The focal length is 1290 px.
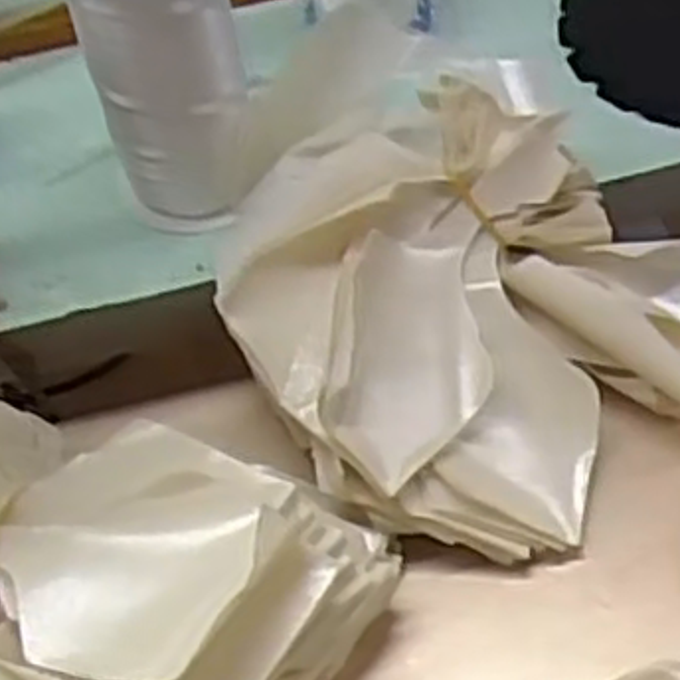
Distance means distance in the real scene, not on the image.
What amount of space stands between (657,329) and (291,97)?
20.2 cm

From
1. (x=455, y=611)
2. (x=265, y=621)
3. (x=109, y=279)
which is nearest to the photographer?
(x=265, y=621)

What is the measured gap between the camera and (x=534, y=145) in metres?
0.58

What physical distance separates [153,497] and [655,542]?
215 millimetres

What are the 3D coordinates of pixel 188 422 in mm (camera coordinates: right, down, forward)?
(-70, 38, 606)

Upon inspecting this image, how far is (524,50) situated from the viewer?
2.381 ft

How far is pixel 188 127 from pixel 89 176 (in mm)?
89

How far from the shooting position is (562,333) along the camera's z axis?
0.58 metres

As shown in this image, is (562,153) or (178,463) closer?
(178,463)

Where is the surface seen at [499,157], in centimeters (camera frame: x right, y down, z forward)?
(7.3, -8.3, 58.9)

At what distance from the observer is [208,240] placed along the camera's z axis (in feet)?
2.06

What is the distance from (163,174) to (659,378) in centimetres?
25.1

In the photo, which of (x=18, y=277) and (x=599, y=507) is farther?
(x=18, y=277)

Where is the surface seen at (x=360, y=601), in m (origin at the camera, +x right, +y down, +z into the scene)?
(0.008, 0.102, 0.500)

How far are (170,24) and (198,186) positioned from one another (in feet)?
0.29

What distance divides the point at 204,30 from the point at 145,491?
0.702 ft

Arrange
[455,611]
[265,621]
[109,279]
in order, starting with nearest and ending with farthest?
[265,621] → [455,611] → [109,279]

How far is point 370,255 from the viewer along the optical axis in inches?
22.12

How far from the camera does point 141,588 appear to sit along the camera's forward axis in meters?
0.47

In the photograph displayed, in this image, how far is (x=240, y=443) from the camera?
1.997 ft

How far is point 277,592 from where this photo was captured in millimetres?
461

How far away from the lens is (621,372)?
572 mm
